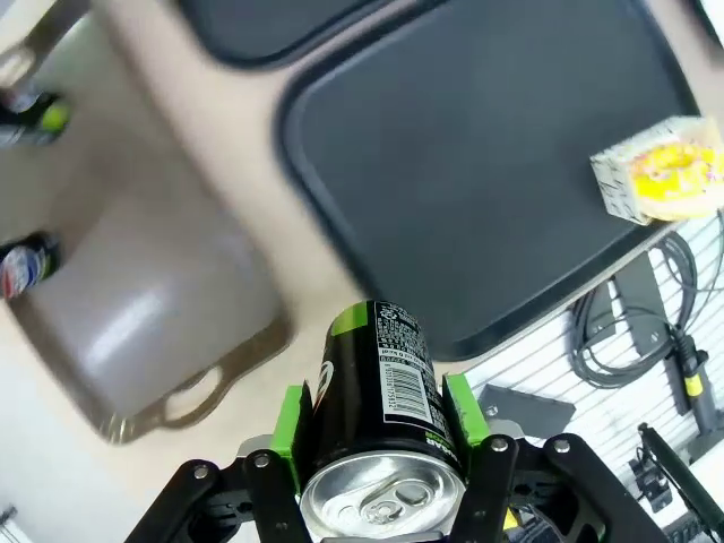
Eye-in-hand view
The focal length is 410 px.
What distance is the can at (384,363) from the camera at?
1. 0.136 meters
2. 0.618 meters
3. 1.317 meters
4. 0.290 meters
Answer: 1. 0.136 meters
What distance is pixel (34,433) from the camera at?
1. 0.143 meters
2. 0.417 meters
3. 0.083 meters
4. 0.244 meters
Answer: 2. 0.417 meters
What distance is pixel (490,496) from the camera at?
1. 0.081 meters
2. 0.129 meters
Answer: 1. 0.081 meters
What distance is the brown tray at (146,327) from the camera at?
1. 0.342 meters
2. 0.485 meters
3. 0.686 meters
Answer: 1. 0.342 meters
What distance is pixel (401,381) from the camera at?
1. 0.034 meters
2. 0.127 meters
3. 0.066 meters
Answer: 2. 0.127 meters
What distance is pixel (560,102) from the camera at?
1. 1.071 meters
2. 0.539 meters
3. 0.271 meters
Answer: 3. 0.271 meters
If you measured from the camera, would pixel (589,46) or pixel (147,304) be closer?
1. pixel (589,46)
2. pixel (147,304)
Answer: 1. pixel (589,46)
